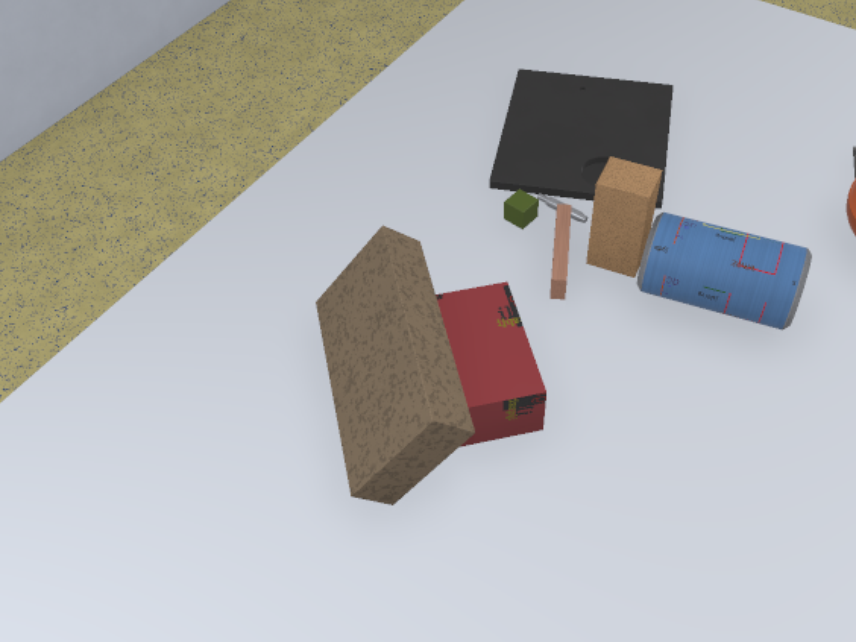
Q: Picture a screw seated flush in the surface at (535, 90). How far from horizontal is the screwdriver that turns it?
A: 90°
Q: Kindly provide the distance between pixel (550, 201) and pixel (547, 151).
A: 7 cm
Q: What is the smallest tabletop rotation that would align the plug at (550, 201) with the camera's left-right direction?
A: 40°
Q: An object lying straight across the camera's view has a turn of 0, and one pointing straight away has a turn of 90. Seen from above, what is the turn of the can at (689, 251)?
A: 23°
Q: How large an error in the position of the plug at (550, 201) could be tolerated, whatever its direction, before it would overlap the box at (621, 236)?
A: 2 cm
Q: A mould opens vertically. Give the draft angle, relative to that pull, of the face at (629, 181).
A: 90°
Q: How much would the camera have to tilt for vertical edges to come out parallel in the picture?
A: 50°
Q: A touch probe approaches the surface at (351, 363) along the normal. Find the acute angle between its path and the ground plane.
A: 40°
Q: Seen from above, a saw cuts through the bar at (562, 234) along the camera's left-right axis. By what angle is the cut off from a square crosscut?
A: 11°
